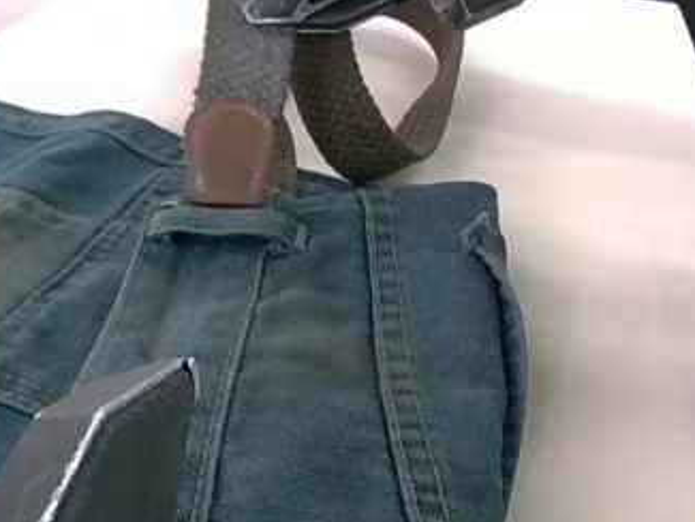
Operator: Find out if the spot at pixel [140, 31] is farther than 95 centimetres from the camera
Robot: no
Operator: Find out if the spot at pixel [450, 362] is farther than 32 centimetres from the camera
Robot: no
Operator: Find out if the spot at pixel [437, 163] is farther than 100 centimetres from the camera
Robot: no
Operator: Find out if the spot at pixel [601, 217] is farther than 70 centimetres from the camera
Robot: no
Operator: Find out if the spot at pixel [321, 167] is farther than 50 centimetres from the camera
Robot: no
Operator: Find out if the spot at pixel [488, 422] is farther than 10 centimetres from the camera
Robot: yes
